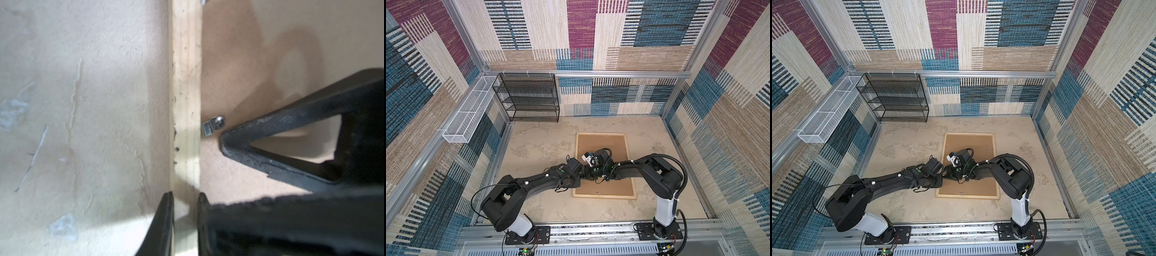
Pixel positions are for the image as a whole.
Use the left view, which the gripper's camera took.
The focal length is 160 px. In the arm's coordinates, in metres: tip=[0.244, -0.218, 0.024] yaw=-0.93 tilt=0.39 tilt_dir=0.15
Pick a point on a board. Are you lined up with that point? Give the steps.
Board: pixel (357, 12)
Where the gripper would land: (182, 203)
Offset right in the image ≈ 0.127 m
Offset up in the image ≈ 0.114 m
Image right, in the arm's axes = (cos(yaw), sin(yaw)) = (cos(-0.93), sin(-0.93)) = (0.598, -0.802)
Image up, in the arm's axes = (-sin(yaw), cos(yaw)) = (0.802, 0.598)
Move = offset right * image right + offset up * image up = 0.127 * (0.598, -0.802) + 0.114 * (0.802, 0.598) = (0.167, -0.034) m
Target = tip + move = (0.244, -0.218) + (0.167, -0.034) = (0.411, -0.252) m
Distance to move = sqrt(0.167^2 + (-0.034)^2) = 0.170 m
Lined up (within 0.02 m)? 0.170 >= 0.02, so no
